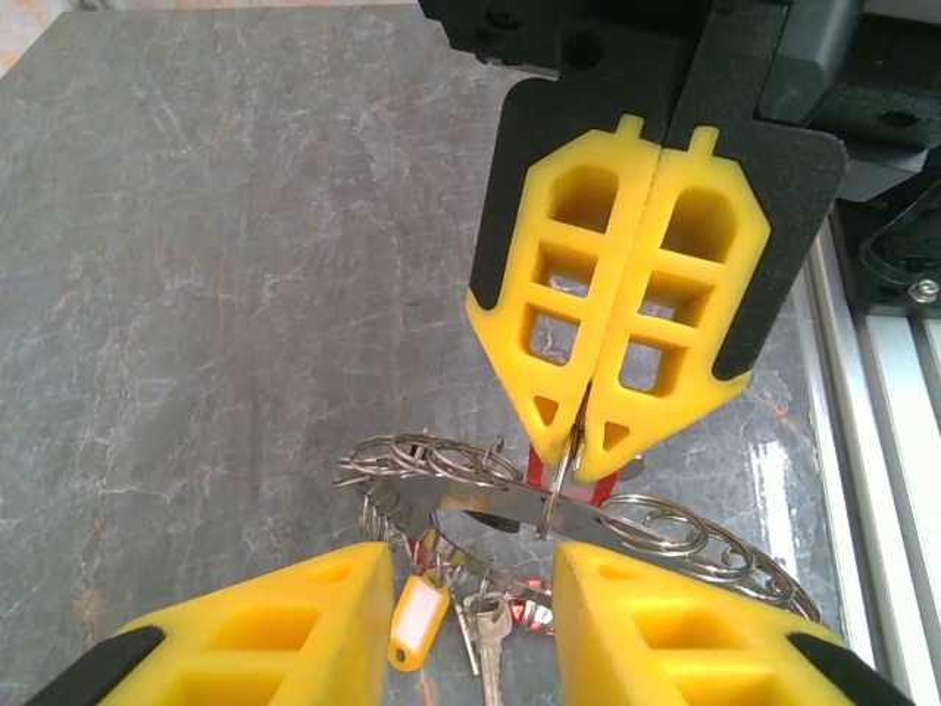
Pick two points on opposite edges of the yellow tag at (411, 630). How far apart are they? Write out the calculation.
Actual size: about 4.2 cm
Opposite edges: (395, 668), (432, 582)
Size in the image = sqrt((432 - 395)^2 + (668 - 582)^2) = 94 px
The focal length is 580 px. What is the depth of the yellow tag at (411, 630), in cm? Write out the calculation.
Distance = focal length * actual size / size in the image = 580 * 4.2 / 94 = 25.9 cm
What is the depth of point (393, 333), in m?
0.36
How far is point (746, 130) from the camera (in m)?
0.09
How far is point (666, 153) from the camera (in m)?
0.09
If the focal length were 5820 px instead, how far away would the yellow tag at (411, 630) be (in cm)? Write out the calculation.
Distance = focal length * actual size / size in the image = 5820 * 4.2 / 94 = 260.0 cm
